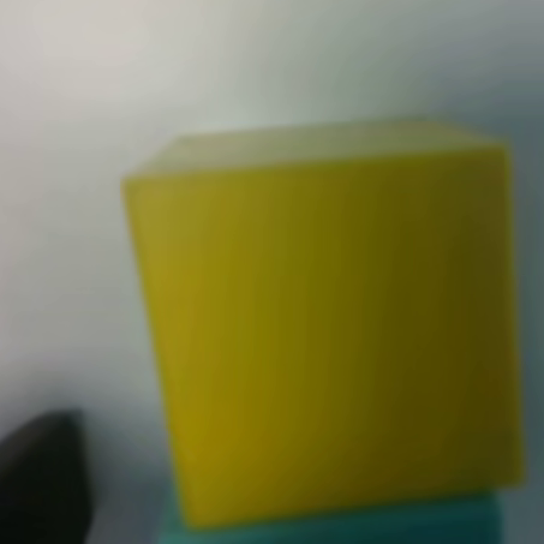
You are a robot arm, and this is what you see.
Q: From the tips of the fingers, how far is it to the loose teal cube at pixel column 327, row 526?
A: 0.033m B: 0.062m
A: A
